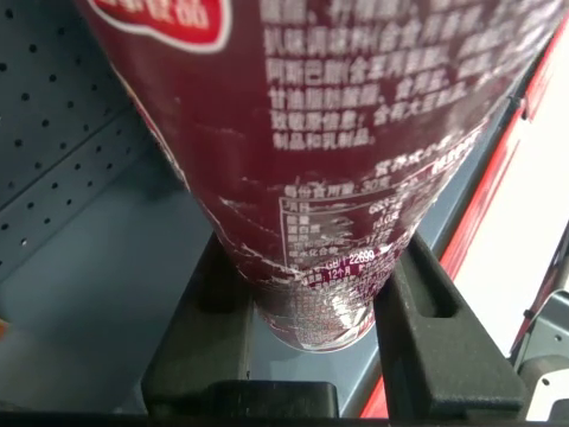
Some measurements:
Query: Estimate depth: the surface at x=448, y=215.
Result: 13.7 inches or so.
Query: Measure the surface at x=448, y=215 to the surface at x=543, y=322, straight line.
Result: Close to 6.6 inches.
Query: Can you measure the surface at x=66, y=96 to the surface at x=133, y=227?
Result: I'd say 4.6 inches.
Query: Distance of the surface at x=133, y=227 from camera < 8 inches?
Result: Nope
